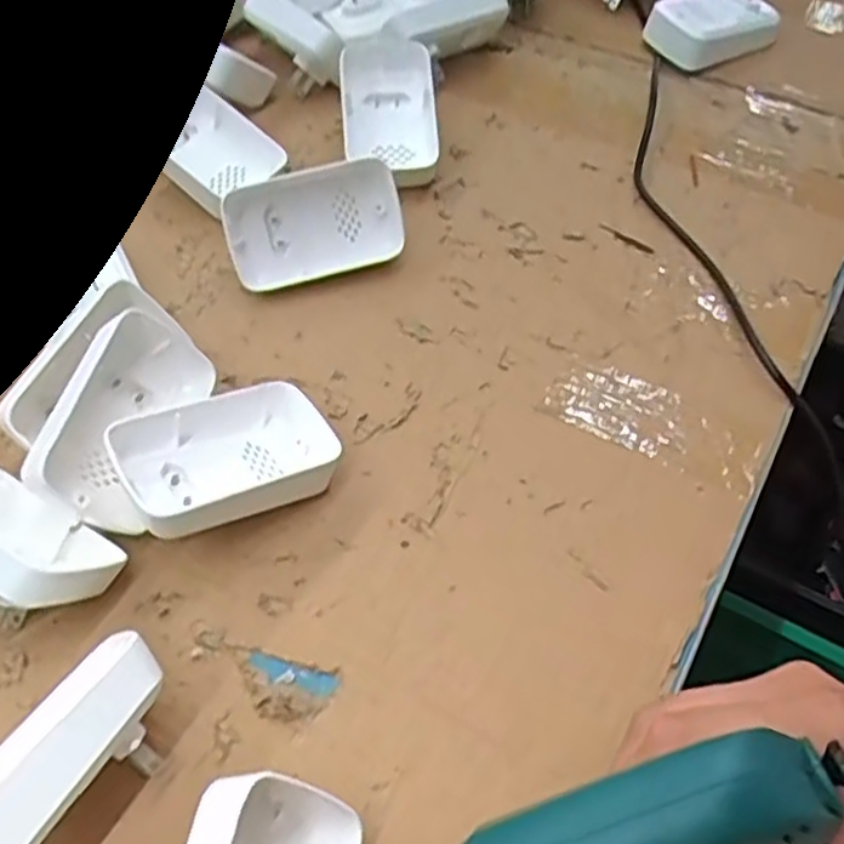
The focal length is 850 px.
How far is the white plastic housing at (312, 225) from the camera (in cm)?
48.2
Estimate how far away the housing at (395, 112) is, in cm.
54.3
